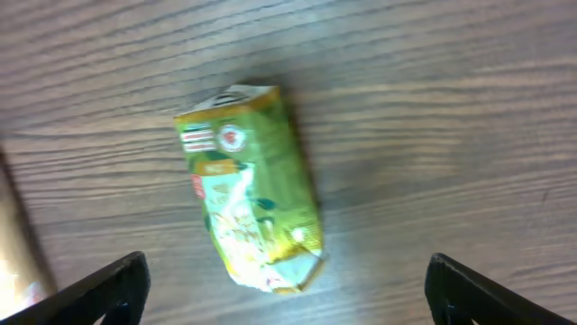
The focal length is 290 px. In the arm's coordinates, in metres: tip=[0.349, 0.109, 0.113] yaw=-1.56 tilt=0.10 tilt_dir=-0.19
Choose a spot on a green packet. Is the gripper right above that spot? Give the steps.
Green packet: at (251, 183)
Where the gripper would land: (283, 177)
Offset right in the picture: about -0.018 m
Offset up in the picture: about -0.001 m
Picture right, in the arm's axes = (cos(yaw), sin(yaw)) = (cos(-1.56), sin(-1.56)) = (0.011, -1.000)
Picture up, in the arm's axes = (-sin(yaw), cos(yaw)) = (1.000, 0.011)
Move = offset right * picture right + offset up * picture up = -0.018 * (0.011, -1.000) + (-0.001) * (1.000, 0.011) = (-0.001, 0.018) m
Goal = tip + move = (0.349, 0.109) + (-0.001, 0.018) = (0.348, 0.127) m
Distance to move = sqrt((-0.001)^2 + 0.018^2) = 0.018 m
Lined up (within 0.02 m)? 0.018 < 0.02, so yes
